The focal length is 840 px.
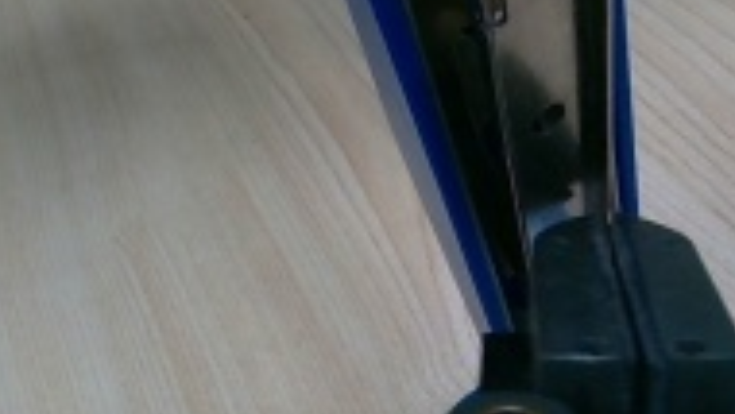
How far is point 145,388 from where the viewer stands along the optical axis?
0.21 meters

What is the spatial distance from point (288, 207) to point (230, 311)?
1.37 inches

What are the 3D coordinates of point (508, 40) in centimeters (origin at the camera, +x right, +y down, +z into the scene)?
(1.5, -1.8, 8.8)

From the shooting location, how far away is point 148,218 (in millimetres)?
254

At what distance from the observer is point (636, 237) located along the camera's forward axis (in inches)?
3.91

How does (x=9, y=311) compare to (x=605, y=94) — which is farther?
(x=9, y=311)

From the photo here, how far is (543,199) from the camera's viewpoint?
0.11 m

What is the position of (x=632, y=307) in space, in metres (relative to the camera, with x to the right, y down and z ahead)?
(0.027, 0.010, 0.084)

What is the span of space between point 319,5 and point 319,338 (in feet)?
0.45

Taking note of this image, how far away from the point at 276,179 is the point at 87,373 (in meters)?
0.07

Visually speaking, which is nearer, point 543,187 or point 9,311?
point 543,187

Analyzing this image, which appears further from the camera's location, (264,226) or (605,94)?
(264,226)

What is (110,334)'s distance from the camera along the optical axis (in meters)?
0.23

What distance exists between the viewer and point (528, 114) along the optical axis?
0.10m

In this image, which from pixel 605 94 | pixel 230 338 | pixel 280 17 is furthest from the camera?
pixel 280 17

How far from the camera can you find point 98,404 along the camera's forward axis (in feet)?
0.71

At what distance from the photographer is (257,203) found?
0.24 meters

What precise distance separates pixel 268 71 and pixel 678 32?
5.14 inches

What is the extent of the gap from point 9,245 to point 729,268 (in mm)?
200

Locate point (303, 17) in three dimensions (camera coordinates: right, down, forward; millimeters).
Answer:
(-20, -64, 298)

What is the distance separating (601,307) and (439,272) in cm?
12.5

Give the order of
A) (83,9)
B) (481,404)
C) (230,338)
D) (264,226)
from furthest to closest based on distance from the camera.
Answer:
(83,9)
(264,226)
(230,338)
(481,404)

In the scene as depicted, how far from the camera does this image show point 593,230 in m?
0.10
